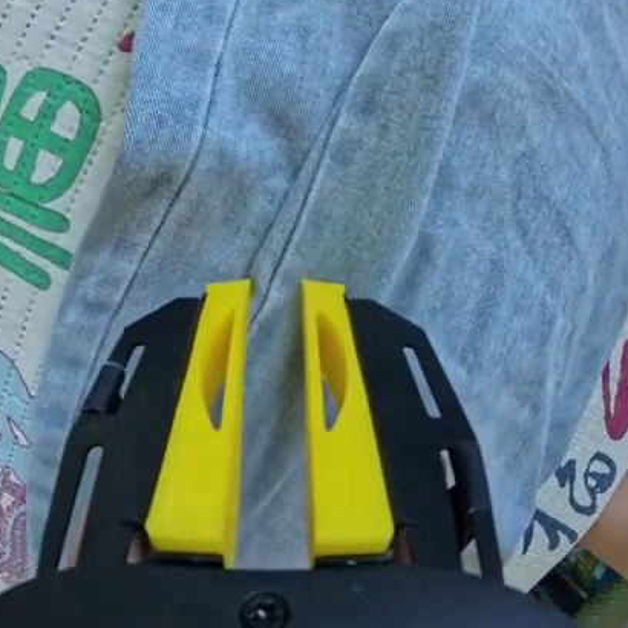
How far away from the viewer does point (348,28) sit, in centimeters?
The camera is 17.7 cm from point (348,28).

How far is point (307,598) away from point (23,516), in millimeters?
It's about 281 mm.

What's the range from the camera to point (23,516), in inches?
The camera is 9.1 in from point (23,516).

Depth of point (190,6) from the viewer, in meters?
Looks like 0.160 m.

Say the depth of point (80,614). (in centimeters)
Approximately 4.5 cm.

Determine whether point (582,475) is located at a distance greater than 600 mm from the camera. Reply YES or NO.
NO

